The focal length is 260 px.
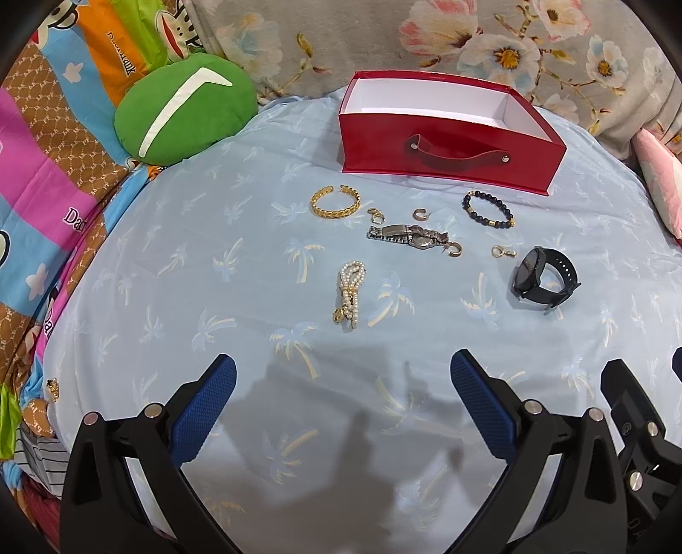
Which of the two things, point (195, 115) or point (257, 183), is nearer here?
point (257, 183)

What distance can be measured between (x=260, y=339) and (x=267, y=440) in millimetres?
88

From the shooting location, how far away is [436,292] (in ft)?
0.750

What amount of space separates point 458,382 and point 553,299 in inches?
6.99

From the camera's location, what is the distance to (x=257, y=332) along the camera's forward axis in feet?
0.727

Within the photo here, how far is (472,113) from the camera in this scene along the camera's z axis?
1.397 feet

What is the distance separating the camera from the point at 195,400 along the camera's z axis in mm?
73

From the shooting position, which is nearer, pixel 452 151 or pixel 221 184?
pixel 452 151

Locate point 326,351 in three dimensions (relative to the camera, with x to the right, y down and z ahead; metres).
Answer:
(-0.012, 0.061, 0.206)

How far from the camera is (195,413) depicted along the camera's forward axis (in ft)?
0.231

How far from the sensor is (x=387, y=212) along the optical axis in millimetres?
295

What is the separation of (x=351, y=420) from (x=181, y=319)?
19.4cm

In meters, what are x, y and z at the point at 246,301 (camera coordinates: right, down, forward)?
(-0.091, 0.024, 0.242)

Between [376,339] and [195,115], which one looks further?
[195,115]

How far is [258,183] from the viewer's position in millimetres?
360

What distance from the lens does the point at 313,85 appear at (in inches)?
20.81

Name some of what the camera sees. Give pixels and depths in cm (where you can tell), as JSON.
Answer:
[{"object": "green round cushion", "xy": [183, 111], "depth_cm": 42.0}, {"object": "gold cuff bracelet", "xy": [336, 201]}, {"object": "empty red box", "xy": [448, 149], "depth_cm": 29.2}, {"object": "bright cartoon-print quilt", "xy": [43, 171]}, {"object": "pearl bracelet", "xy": [351, 294]}, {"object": "silver metal watch", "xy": [409, 237], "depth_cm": 26.5}]

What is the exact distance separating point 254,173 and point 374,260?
25.7 centimetres
